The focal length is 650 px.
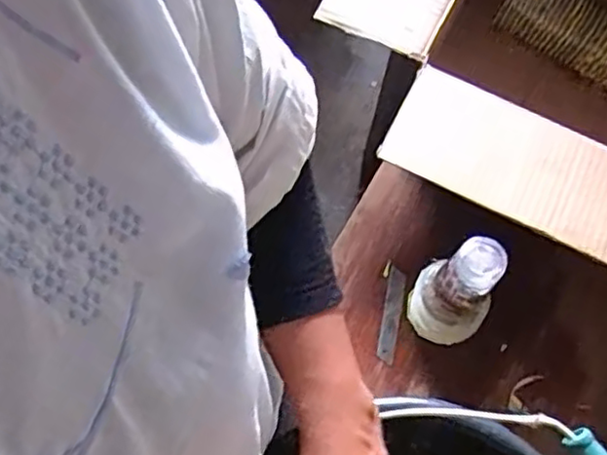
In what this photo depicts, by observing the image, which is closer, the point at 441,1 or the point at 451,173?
the point at 451,173

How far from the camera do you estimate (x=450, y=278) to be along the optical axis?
0.56 metres

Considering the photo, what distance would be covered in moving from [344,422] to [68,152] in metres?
0.26

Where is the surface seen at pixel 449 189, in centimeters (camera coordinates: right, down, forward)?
(13.2, -3.4, 58.8)

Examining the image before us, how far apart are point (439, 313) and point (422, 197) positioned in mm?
139

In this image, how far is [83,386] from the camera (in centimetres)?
22.0

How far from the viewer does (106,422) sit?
227 millimetres

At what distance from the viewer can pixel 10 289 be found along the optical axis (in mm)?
197

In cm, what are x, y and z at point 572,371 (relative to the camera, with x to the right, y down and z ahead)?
(27.0, 14.5, 65.6)

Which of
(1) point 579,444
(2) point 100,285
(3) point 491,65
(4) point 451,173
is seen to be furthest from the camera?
(3) point 491,65

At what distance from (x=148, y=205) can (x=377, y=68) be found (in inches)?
52.64

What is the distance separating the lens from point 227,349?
10.09 inches

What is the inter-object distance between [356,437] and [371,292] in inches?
12.95

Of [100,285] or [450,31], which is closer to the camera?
[100,285]

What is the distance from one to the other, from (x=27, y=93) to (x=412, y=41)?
1.694 feet

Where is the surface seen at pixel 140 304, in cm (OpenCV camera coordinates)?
(-5.8, 2.7, 23.3)

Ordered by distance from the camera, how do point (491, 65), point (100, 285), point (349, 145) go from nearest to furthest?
point (100, 285)
point (491, 65)
point (349, 145)

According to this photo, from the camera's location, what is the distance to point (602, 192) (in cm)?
59.3

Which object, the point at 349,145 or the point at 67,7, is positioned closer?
the point at 67,7

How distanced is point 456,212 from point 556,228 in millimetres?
136

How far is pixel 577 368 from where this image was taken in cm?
65.3

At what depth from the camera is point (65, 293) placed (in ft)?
0.69

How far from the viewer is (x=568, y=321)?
647 mm
